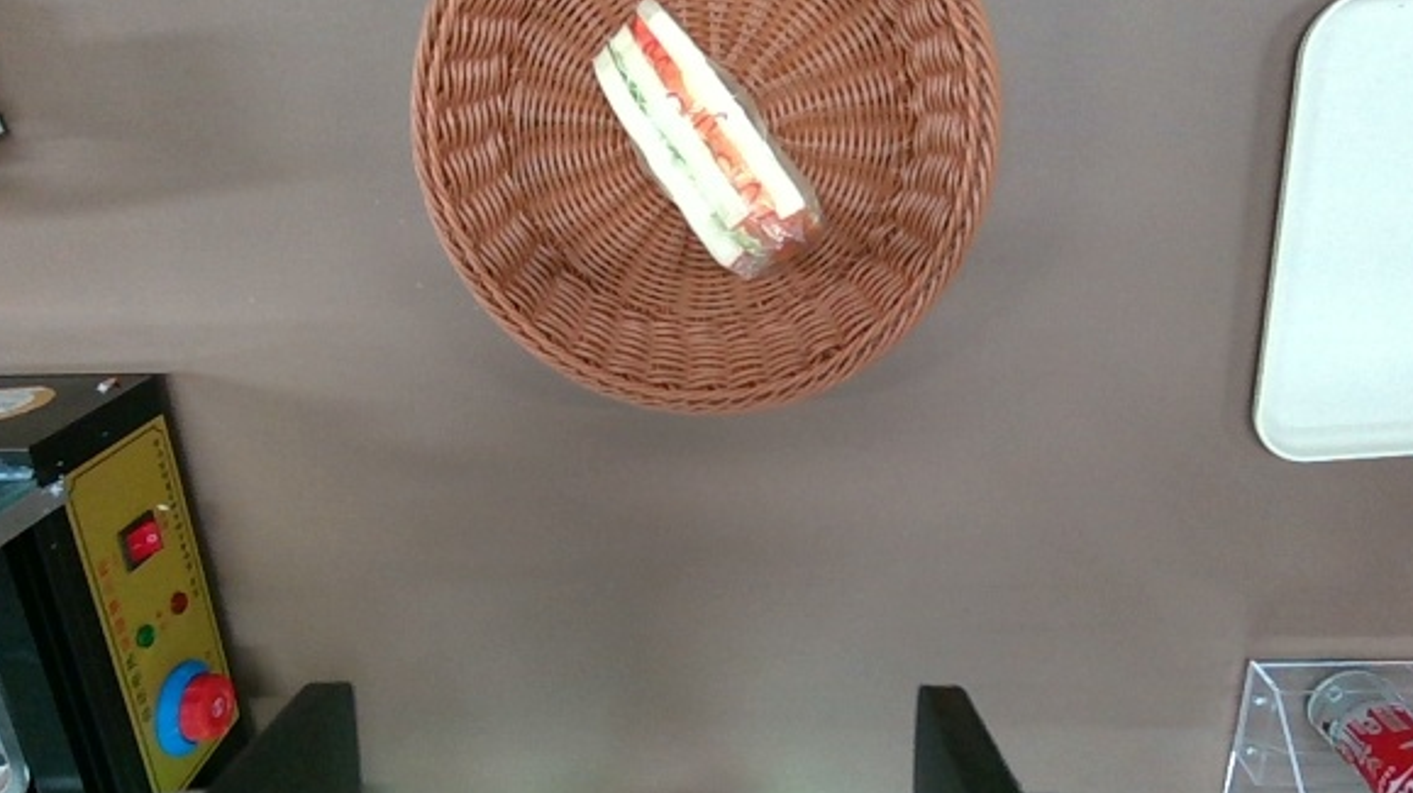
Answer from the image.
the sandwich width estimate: 2.1 inches.
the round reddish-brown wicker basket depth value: 20.8 inches.
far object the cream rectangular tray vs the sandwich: The cream rectangular tray.
